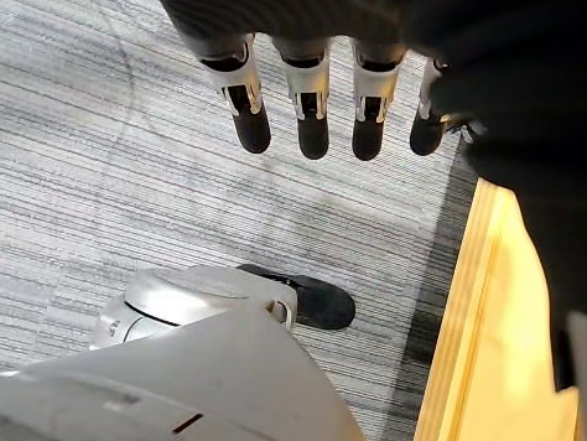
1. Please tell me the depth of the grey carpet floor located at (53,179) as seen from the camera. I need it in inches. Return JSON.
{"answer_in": 21.8}
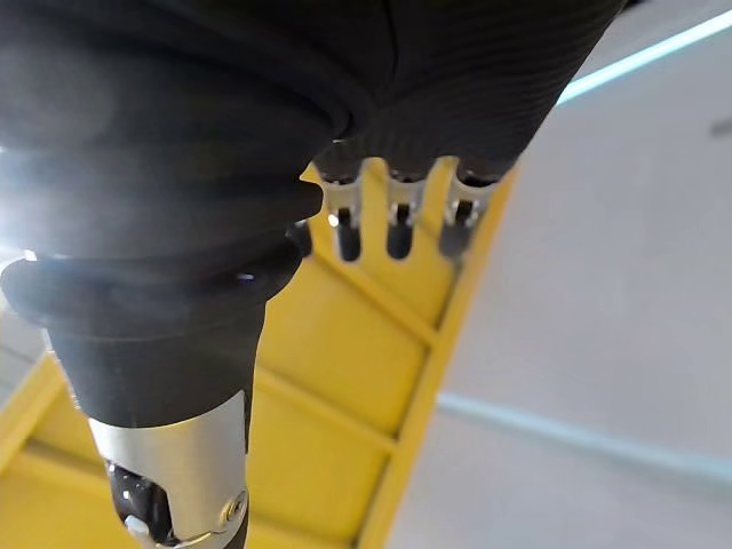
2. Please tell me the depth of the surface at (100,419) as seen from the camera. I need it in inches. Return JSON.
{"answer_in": 2.5}
